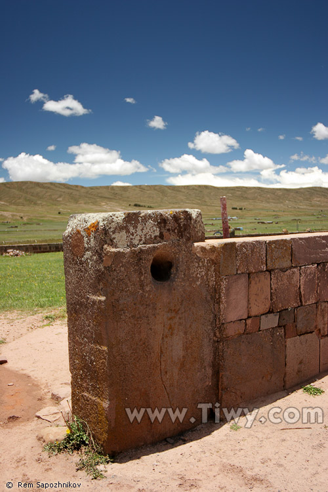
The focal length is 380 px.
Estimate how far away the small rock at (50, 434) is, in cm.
394.3
